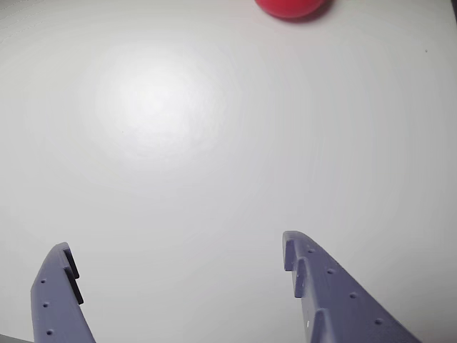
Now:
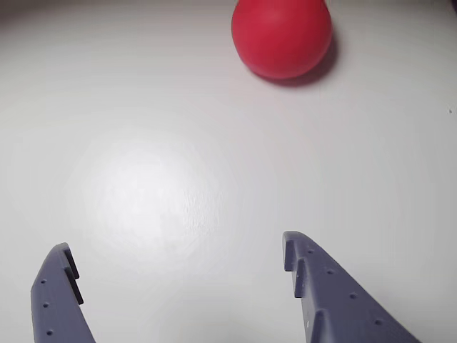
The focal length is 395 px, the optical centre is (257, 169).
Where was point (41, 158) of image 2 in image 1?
[80, 83]
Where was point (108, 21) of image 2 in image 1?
out of view
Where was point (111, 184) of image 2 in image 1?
[144, 102]
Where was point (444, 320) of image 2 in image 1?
[414, 231]
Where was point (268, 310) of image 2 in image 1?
[271, 206]
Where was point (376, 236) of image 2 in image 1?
[360, 152]
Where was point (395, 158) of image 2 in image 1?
[380, 90]
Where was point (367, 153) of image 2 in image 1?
[357, 84]
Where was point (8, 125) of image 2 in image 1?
[46, 55]
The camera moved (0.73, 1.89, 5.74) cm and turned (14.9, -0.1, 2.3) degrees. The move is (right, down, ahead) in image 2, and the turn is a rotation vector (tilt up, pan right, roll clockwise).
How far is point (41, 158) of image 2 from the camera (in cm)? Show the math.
In image 1: (80, 83)
Lens distortion: too large to triangulate
Depth ≈ 24.8 cm
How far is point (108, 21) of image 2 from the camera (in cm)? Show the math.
In image 1: out of view, so can't triangulate
Depth ≈ 28.7 cm
